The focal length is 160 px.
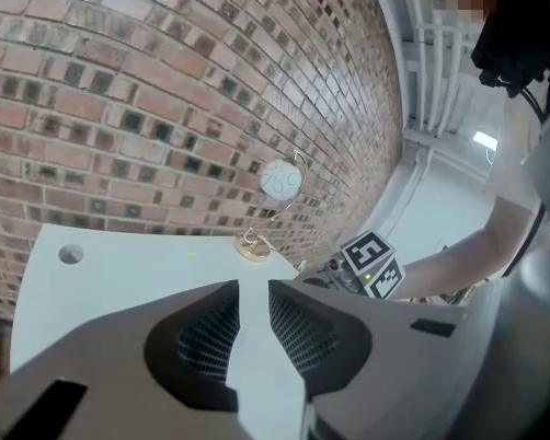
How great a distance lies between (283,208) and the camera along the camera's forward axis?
864 mm

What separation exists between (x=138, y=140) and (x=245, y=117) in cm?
31.5

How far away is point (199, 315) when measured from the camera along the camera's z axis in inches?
2.63

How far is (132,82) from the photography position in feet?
0.659

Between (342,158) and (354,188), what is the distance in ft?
2.001

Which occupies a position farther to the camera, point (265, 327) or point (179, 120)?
point (265, 327)

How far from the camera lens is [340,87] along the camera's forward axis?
629 mm

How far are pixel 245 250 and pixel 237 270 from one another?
104 millimetres

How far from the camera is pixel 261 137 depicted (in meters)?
0.523

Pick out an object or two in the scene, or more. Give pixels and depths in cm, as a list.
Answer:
- brass lamp (276,186): 51.2 cm

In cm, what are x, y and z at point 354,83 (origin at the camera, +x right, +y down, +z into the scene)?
(46.0, -71.8, 68.6)

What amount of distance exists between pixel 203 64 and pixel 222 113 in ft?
0.471

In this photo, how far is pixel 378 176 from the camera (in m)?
2.010

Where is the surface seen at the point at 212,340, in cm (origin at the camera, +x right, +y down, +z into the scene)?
(-3.1, 6.6, 7.6)

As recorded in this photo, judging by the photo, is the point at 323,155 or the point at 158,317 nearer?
the point at 158,317

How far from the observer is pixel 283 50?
14.51 inches

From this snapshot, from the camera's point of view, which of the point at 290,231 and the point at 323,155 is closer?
the point at 323,155

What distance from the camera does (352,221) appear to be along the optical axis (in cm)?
216.9
